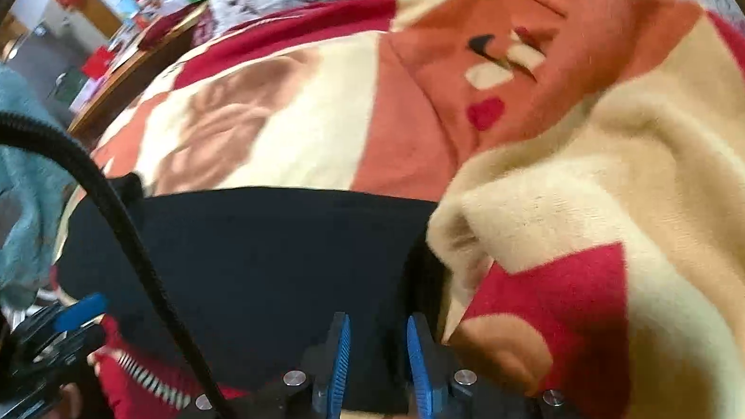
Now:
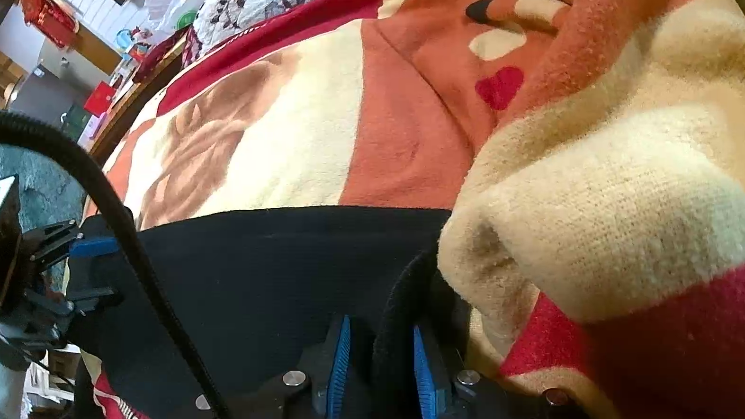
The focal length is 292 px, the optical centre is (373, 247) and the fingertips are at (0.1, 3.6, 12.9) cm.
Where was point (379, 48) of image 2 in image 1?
[391, 62]
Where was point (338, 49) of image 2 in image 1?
[356, 58]
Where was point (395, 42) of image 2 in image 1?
[405, 58]
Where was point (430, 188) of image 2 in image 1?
[423, 184]
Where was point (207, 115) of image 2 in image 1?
[229, 97]
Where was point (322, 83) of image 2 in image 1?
[340, 85]
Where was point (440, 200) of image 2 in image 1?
[430, 195]
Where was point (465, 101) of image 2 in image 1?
[457, 120]
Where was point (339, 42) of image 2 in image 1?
[357, 51]
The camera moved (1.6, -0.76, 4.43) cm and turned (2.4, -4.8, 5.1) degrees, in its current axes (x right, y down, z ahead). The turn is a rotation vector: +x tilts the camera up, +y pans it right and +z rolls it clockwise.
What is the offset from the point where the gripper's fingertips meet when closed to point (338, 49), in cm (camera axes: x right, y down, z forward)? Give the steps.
Match in image 1: (356, 58)
Lens distortion: significant, but it mostly cancels in the depth
Without the rotation = (356, 58) rotated by (-2.4, 4.8, -5.1) degrees = (365, 77)
Shift in y = 77 - 49 = 28 px
Pixels from centre = 77 - 247 = -170 px
Depth = (focal length × move down - pixels from centre × move ahead) / shift = (292 × (-0.76) - (-170) × 4.43) / 28 = (-221.92 - (-753.1)) / 28 = 531.18 / 28 = 19.0 cm
Right of the camera ≈ -2.8 cm
Down from the camera ≈ -15.6 cm
From the fingertips = (right, down, depth) - fingertips = (-2.8, -15.6, 19.0) - (0.1, 3.6, 12.9) = (-2.9, -19.2, 6.1) cm
Is that point where the fingertips would close? no
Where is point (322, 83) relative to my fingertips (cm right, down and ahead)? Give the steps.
Match in image 1: (340, 85)
Lens distortion: significant, but it mostly cancels in the depth
Without the rotation = (340, 85) rotated by (-2.4, 4.8, -5.1) degrees = (352, 104)
Shift in x = 352 - 322 = 30 px
Pixels from centre = 352 - 373 = -21 px
Depth = (focal length × move right - pixels from centre × move ahead) / shift = (292 × 1.6 - (-21) × 4.43) / 30 = (467.2 - (-93.03)) / 30 = 560.23 / 30 = 18.7 cm
Right of the camera ≈ -3.8 cm
Down from the camera ≈ -12.1 cm
From the fingertips = (right, down, depth) - fingertips = (-3.8, -12.1, 18.7) - (0.1, 3.6, 12.9) = (-3.9, -15.7, 5.8) cm
Is that point where the fingertips would close? no
